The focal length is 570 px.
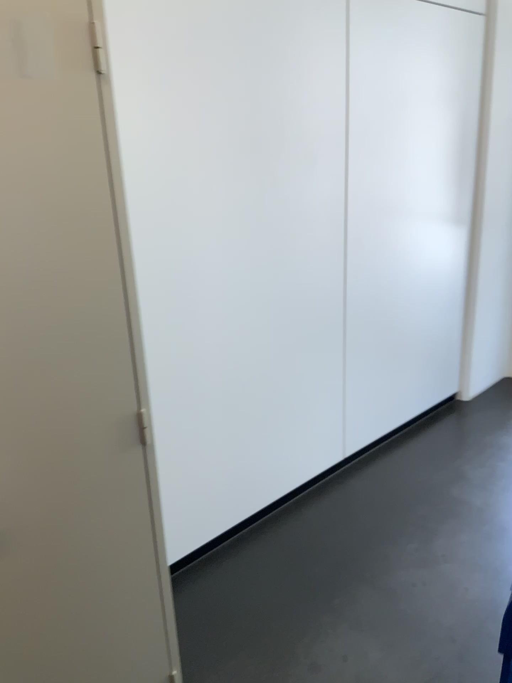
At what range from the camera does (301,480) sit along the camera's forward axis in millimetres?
2662

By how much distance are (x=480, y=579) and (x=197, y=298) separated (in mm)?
1465

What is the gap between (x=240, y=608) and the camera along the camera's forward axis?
6.68 feet

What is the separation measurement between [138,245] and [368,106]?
4.23 ft

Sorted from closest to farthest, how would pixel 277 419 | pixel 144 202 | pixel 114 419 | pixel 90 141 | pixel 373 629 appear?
pixel 90 141 < pixel 114 419 < pixel 144 202 < pixel 373 629 < pixel 277 419

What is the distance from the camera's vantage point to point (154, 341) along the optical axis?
6.28 feet

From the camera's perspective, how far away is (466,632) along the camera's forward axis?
1.90 meters

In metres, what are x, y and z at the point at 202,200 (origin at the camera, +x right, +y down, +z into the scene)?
(-0.18, -0.46, 1.95)

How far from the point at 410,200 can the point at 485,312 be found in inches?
40.5

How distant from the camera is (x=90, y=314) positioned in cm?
119

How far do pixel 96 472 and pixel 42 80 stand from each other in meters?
0.81

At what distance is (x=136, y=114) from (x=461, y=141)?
2124 millimetres

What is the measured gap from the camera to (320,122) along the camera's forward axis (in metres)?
2.28

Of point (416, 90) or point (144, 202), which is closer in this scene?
point (144, 202)

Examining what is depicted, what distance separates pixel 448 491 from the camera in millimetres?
2654

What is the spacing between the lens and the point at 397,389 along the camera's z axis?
311 centimetres

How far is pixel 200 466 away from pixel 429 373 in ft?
5.53

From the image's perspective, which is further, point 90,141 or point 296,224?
point 296,224

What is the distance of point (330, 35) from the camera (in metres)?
2.20

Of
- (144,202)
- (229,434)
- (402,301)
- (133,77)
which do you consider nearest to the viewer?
(133,77)

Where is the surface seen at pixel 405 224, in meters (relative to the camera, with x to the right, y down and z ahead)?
(0.75, -0.54, 2.84)

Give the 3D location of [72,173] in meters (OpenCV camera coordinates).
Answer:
(-0.35, -0.31, 1.10)
